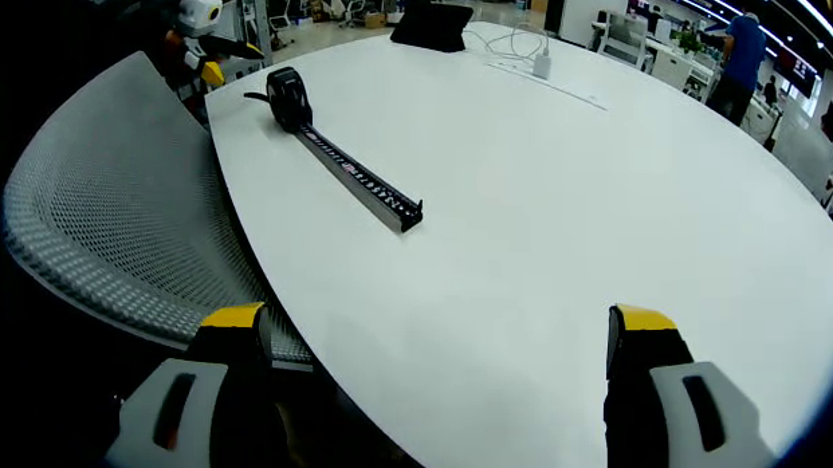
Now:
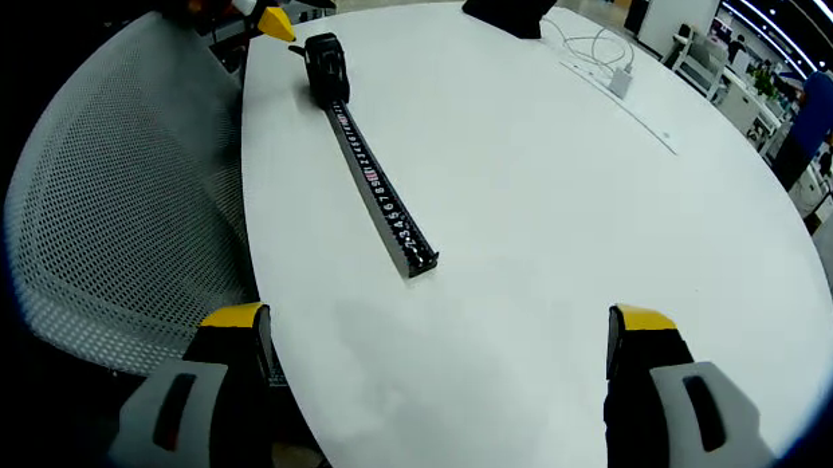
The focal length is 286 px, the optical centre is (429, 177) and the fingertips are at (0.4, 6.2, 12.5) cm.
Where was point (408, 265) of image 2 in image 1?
[399, 222]
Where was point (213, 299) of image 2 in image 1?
[225, 274]
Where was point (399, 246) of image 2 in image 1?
[387, 208]
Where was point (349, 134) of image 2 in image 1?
[321, 145]
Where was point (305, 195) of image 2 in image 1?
[292, 195]
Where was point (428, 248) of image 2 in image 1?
[411, 203]
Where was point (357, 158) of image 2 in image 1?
[333, 159]
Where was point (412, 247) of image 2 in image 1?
[398, 206]
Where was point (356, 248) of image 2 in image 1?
[349, 222]
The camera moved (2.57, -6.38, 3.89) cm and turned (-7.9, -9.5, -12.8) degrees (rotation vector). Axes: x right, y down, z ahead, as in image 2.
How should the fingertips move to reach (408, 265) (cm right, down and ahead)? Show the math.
In image 1: (399, 222)
Lens distortion: small
With the camera's turn undone = (399, 222) rotated by (7.9, 9.5, 12.8) degrees = (442, 180)
Shift in y = 180 − 265 = -85 px
Pixels from centre = 180 − 177 = 3 px
Depth = (focal length × move down − pixels from centre × move ahead) ÷ shift = (286 × (-6.38) − 3 × 3.89) ÷ (-85) = (-1824.68 − 11.67) ÷ (-85) = -1836.35 ÷ (-85) = 21.6 cm
Right of the camera ≈ -1.7 cm
Down from the camera ≈ 6.9 cm
Offset = (right, down, depth) − fingertips = (-1.7, 6.9, 21.6) − (0.4, 6.2, 12.5) = (-2.1, 0.7, 9.1) cm
If I closed now, would that point be between the fingertips? no
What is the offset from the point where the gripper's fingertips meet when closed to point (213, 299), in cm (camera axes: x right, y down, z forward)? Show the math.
In image 1: (225, 274)
Lens distortion: too large to triangulate
Depth ≈ 16.1 cm
Right of the camera ≈ -16.9 cm
Down from the camera ≈ 9.6 cm
Offset = (right, down, depth) − fingertips = (-16.9, 9.6, 16.1) − (0.4, 6.2, 12.5) = (-17.3, 3.4, 3.6) cm
If I closed now, would that point be between the fingertips? no
